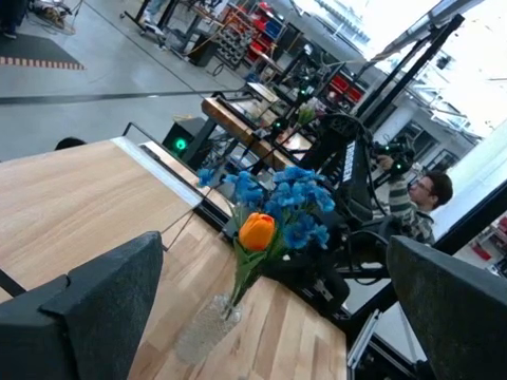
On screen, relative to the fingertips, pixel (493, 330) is lower.
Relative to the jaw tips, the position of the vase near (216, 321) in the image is lower.
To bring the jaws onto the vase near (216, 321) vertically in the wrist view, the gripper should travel 29.8 centimeters down.
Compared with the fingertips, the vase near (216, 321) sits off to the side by 6.1 centimeters to the left.
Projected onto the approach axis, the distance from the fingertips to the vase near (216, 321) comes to 31.5 centimeters.
